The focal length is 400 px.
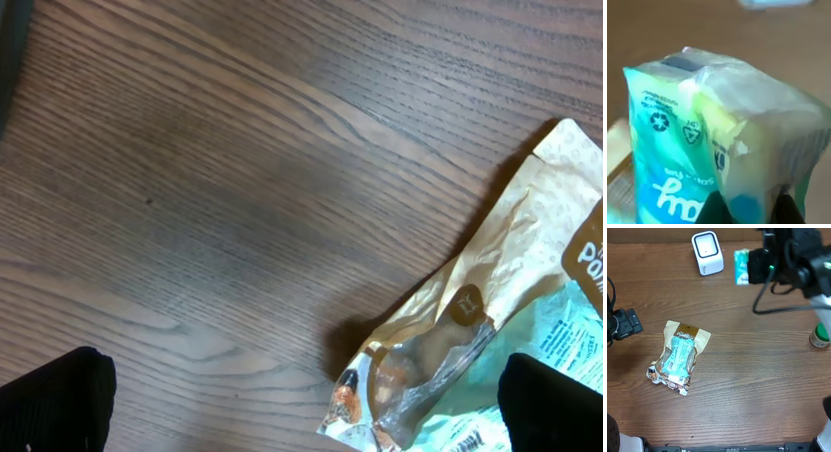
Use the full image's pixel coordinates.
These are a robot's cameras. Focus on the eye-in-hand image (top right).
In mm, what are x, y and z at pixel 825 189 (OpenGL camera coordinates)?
(111, -79, -411)

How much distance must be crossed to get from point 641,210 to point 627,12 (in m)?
0.450

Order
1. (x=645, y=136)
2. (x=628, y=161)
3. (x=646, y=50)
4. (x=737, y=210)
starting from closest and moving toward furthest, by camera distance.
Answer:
(x=737, y=210)
(x=645, y=136)
(x=628, y=161)
(x=646, y=50)

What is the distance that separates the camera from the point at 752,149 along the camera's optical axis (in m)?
0.080

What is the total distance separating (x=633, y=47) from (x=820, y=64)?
0.777ft

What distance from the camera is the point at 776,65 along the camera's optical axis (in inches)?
17.73

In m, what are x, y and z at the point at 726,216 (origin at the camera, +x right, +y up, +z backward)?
(0.002, -0.021, -0.084)

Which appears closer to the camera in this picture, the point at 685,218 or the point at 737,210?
the point at 737,210

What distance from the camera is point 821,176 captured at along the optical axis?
0.415 m

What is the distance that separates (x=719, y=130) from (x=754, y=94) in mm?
14

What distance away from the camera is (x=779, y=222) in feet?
0.260

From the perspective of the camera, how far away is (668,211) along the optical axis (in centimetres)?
11.1

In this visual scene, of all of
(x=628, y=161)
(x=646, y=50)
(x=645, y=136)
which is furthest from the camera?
(x=646, y=50)

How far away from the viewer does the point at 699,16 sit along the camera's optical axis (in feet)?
1.617

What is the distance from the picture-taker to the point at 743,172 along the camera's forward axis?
0.081 m

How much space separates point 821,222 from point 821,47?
0.188 meters

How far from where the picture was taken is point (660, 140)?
107mm

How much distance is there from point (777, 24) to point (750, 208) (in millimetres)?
403

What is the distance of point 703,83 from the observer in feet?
0.325

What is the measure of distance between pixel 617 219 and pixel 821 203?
0.679 feet

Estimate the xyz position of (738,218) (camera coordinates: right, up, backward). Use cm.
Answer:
(0.4, -2.1, -8.2)

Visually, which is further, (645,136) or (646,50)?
(646,50)
